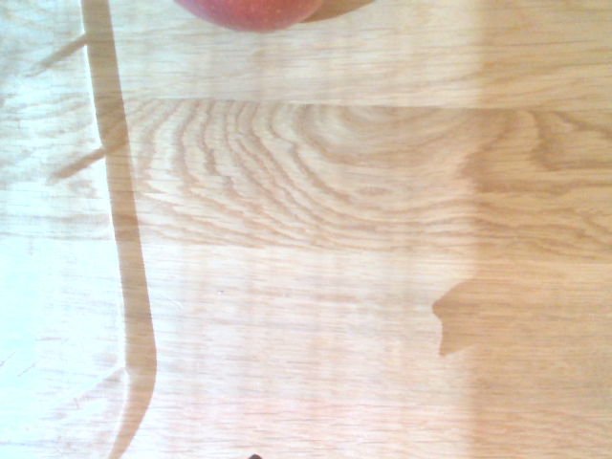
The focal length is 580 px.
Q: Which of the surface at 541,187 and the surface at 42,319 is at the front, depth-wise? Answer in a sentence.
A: In the comparison between the surface at 541,187 and the surface at 42,319, the closer to the camera is the surface at 541,187.
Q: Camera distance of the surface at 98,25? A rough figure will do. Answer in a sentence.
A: The camera sees the surface at 98,25 at a depth of 270 millimetres.
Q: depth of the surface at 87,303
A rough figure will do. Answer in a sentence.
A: The depth of the surface at 87,303 is 283 millimetres.
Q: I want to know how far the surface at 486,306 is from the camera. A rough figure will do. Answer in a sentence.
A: The camera is separated from the surface at 486,306 by 254 millimetres.
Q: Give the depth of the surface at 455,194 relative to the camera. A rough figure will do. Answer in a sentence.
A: The picture puts the surface at 455,194 at a depth of 253 millimetres.
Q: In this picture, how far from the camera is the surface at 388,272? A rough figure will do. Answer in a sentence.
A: The depth at the surface at 388,272 is 259 millimetres.
